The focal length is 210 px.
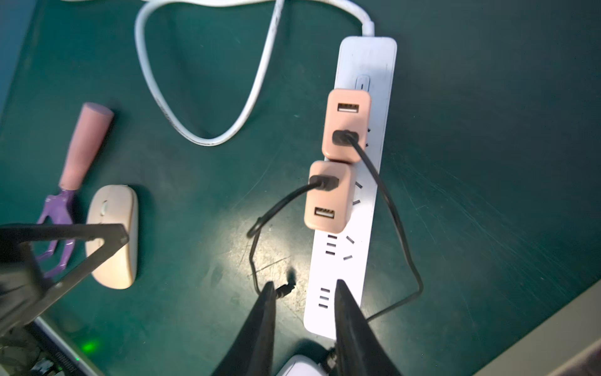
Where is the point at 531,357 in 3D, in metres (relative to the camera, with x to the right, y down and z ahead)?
(0.171, 0.125, 0.156)

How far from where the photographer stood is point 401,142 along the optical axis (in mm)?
188

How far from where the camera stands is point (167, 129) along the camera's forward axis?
0.24 m

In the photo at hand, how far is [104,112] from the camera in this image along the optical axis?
0.787ft

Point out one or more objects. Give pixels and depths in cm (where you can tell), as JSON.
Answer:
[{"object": "black cable", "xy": [396, 220]}, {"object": "pink adapter", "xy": [346, 122], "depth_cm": 12.7}]

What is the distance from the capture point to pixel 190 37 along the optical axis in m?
0.23

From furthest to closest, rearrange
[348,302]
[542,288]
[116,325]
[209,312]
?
[116,325] → [209,312] → [542,288] → [348,302]

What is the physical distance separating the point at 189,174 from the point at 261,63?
134 mm

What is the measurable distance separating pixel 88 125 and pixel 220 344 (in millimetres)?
269

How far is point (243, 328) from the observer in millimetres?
65

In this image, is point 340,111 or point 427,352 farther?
point 427,352

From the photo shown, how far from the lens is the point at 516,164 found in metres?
0.17

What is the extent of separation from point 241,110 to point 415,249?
20.8cm

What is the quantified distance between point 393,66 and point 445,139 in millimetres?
75

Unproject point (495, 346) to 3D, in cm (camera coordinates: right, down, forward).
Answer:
(16.1, 13.1, 17.5)

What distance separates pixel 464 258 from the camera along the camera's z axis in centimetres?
17.9

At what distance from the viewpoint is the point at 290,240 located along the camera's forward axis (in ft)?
0.68

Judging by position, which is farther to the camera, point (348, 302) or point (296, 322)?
point (296, 322)
